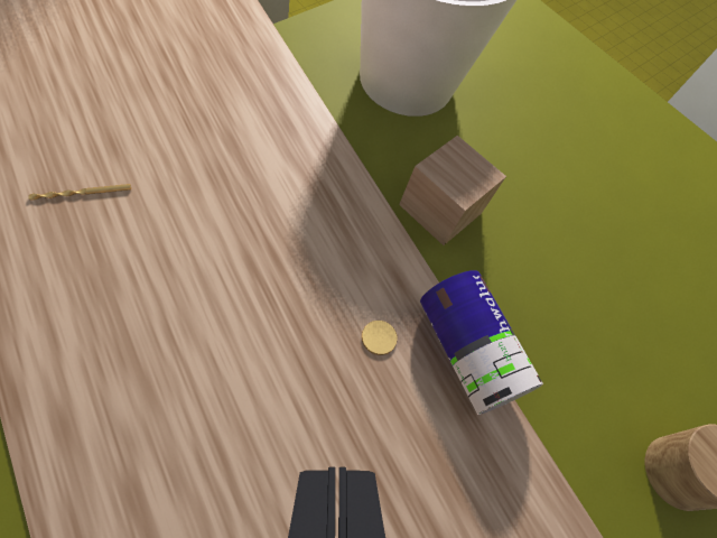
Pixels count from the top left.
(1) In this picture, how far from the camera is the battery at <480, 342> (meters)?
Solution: About 0.241 m
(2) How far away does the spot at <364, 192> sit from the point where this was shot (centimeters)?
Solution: About 30.9 cm
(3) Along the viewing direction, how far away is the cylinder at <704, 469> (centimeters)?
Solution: About 23.4 cm
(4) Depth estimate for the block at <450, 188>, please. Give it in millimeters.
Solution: About 277 mm
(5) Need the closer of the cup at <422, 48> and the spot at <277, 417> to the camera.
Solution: The spot at <277, 417>
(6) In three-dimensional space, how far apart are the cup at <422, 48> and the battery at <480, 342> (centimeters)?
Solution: About 16.2 cm
